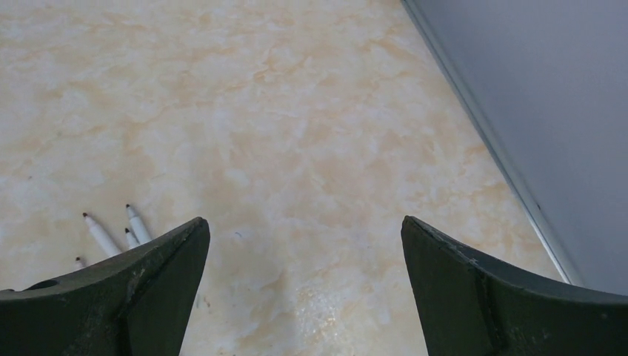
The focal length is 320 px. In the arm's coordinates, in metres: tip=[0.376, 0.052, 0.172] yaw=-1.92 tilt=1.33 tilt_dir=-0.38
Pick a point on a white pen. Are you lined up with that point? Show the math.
White pen: at (101, 236)
Going straight down, the gripper lands at: (280, 278)
Gap right in the image ≈ -0.154 m
Gap up in the image ≈ 0.027 m
Image right, in the arm's axes = (cos(yaw), sin(yaw)) = (cos(-1.92), sin(-1.92)) = (-0.342, -0.940)
Image up, in the arm's axes = (-sin(yaw), cos(yaw)) = (0.940, -0.342)
Move = gap right · image right + gap up · image up = -0.154 · (-0.342, -0.940) + 0.027 · (0.940, -0.342) = (0.078, 0.136) m
Goal = tip + move = (0.376, 0.052) + (0.078, 0.136) = (0.454, 0.188) m
Distance to move = √(0.078² + 0.136²) = 0.157 m
Lined up (within 0.02 m)? 0.157 ≥ 0.02, so no
